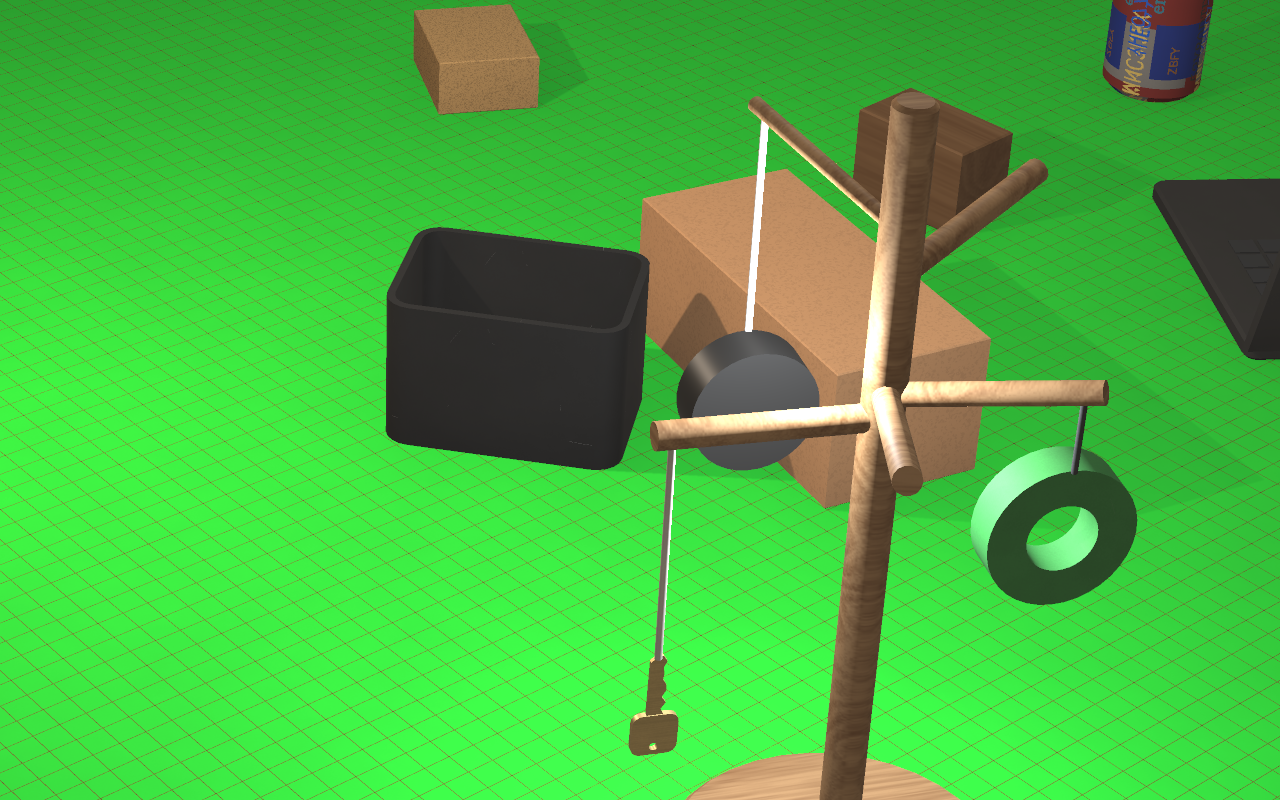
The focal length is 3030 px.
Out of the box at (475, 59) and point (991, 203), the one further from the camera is the box at (475, 59).
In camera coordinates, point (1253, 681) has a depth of 1.54m.
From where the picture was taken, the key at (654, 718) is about 1.31m away.
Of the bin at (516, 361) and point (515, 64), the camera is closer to the bin at (516, 361).
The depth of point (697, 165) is 2.00m.
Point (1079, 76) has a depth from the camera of 2.15m.
